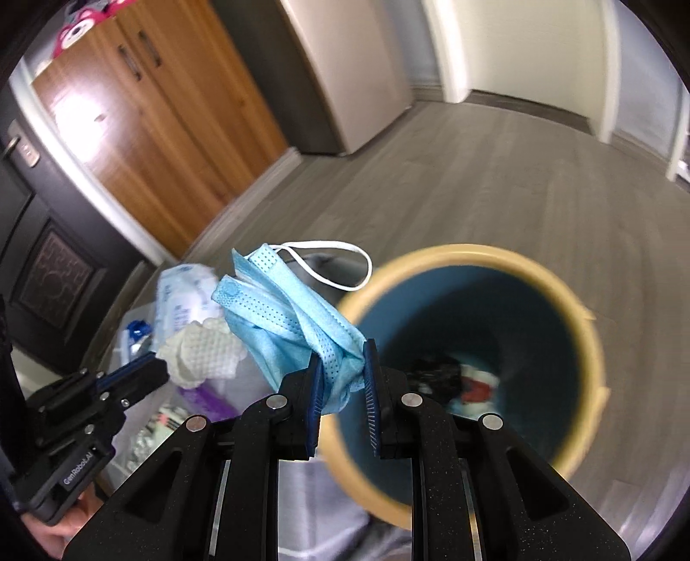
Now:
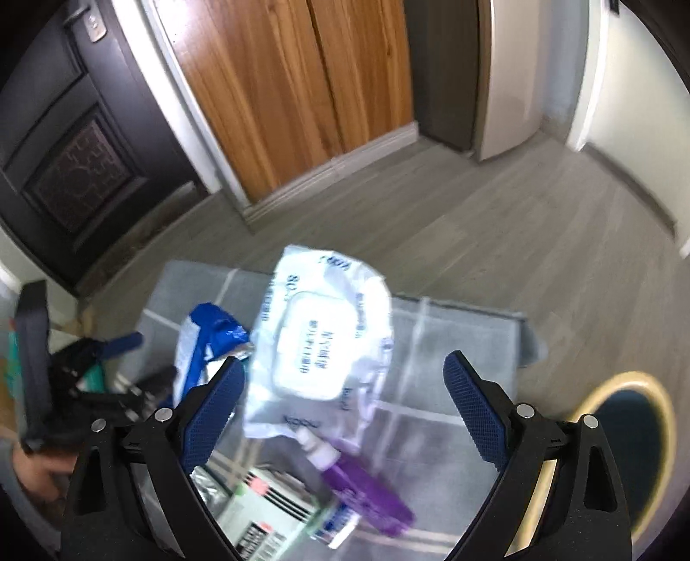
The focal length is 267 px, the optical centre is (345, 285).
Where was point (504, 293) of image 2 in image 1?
[383, 253]
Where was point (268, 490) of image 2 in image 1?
[167, 420]
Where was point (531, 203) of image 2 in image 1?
[403, 167]
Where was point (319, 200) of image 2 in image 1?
[232, 241]
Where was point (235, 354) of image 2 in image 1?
[143, 339]
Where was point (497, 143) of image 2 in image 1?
[361, 133]
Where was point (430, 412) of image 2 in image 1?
hidden
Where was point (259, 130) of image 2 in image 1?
[165, 205]
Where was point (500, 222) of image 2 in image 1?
[372, 197]
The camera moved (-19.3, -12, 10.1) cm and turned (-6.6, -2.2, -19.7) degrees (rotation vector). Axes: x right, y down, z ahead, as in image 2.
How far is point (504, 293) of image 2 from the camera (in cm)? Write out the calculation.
In image 1: (383, 253)
Lens distortion: too large to triangulate
Depth ~ 48.5 cm
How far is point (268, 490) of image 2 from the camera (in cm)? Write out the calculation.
In image 1: (167, 420)
Lens distortion: too large to triangulate
Depth ~ 17.8 cm
